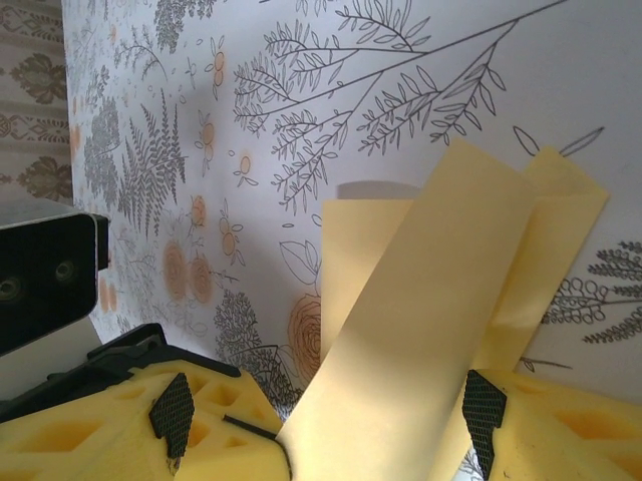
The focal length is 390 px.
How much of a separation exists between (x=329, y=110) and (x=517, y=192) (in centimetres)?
7.5

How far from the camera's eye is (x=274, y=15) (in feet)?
0.522

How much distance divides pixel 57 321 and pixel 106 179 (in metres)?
0.284

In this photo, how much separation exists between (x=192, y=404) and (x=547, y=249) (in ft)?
0.298

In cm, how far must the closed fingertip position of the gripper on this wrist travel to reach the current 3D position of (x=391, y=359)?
1.7

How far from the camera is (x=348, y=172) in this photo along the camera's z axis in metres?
0.133

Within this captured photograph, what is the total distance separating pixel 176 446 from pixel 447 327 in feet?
0.218

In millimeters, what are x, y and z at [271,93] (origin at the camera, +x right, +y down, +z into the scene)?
(-22, -62, 164)

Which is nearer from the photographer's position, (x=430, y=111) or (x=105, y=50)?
(x=430, y=111)

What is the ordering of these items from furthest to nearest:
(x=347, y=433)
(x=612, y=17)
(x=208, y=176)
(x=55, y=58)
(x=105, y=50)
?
(x=55, y=58) > (x=105, y=50) > (x=208, y=176) > (x=347, y=433) > (x=612, y=17)

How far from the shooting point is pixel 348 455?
0.107m

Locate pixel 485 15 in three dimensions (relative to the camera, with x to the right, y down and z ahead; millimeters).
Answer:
(39, -55, 95)

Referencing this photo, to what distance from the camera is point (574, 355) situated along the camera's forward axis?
85mm

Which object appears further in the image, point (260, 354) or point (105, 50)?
point (105, 50)

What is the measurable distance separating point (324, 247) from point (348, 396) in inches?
2.16

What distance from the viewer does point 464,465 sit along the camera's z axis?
0.107 metres

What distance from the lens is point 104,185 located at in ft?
1.267

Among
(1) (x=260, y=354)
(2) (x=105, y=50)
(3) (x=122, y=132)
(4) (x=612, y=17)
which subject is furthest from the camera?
(2) (x=105, y=50)

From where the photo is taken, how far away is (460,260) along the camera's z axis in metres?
0.089

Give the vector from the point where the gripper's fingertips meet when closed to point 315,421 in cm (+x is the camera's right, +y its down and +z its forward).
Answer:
(-0.4, 1.5, 1.6)

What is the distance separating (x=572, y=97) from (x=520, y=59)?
15mm

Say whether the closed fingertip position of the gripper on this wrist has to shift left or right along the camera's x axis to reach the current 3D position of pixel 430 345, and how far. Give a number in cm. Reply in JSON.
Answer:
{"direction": "right", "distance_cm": 2.4}

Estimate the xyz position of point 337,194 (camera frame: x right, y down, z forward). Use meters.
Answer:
(0.005, -0.016, 0.138)

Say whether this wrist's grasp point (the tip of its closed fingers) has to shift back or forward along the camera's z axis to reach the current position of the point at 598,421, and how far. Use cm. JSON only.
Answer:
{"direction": "back", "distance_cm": 2.3}

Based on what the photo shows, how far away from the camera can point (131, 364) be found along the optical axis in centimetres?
14.7

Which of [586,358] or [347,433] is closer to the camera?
[586,358]

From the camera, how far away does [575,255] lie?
84 millimetres
